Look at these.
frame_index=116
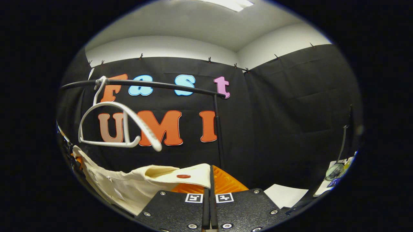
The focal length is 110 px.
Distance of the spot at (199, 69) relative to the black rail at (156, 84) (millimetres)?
About 926 millimetres
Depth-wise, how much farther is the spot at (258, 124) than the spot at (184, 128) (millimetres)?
About 275 millimetres
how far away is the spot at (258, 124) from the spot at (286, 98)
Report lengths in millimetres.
About 480 millimetres
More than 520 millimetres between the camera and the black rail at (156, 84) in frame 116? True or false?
False
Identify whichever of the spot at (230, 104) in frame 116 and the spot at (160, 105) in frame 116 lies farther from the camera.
The spot at (230, 104) in frame 116
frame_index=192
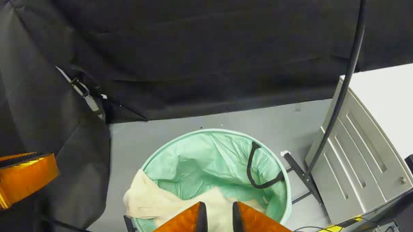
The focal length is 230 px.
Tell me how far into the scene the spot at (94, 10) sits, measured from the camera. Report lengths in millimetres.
About 657 millimetres
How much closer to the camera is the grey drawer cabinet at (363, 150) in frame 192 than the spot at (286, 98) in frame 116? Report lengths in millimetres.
382 millimetres
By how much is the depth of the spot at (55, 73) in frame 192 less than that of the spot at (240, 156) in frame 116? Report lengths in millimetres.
229 millimetres
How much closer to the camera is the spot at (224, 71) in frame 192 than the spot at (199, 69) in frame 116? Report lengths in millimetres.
145 millimetres
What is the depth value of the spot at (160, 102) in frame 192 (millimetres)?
About 1050 millimetres
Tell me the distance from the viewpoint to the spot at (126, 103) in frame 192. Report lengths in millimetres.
About 1052 millimetres
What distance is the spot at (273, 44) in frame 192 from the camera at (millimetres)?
About 800 millimetres
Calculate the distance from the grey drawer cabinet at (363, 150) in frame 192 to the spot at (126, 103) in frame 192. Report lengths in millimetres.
About 1021 millimetres
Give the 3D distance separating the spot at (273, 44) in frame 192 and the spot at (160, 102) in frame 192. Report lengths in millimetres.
About 602 millimetres
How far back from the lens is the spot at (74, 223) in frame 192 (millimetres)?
About 701 millimetres
